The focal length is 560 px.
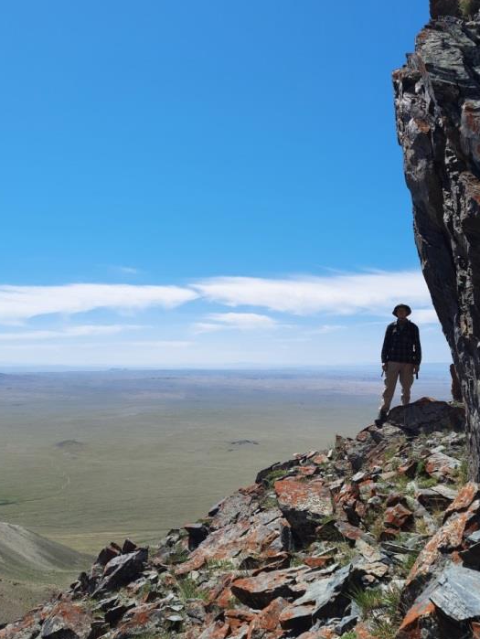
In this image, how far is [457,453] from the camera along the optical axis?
1320 cm

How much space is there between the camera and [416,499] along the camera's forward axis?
11.1 meters

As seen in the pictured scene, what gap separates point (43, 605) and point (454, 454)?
1242 centimetres

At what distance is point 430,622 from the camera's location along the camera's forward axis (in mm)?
5364

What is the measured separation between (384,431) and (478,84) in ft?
31.5

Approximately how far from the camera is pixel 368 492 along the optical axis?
12671mm

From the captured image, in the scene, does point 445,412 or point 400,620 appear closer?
point 400,620

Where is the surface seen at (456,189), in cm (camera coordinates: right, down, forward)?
(436, -261, 1096)

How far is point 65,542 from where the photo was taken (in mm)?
58209

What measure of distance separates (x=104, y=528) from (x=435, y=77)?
65.9 m

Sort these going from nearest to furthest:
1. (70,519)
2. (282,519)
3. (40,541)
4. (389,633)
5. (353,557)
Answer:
1. (389,633)
2. (353,557)
3. (282,519)
4. (40,541)
5. (70,519)

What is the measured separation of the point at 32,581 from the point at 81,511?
141 feet

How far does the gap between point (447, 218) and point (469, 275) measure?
1484mm

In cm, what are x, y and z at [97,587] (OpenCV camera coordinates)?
(-373, 701, 1511)

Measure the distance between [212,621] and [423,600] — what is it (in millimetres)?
5156

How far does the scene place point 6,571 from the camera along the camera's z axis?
3972 cm

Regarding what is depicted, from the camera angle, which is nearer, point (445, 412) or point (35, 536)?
point (445, 412)

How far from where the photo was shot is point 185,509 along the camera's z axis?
255ft

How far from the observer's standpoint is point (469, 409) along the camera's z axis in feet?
40.1

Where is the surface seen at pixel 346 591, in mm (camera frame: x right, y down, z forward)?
(1475, 3744, 7879)

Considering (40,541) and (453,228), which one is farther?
(40,541)

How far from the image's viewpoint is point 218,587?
11506mm

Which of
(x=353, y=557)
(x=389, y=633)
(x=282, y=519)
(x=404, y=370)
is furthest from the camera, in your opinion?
(x=404, y=370)
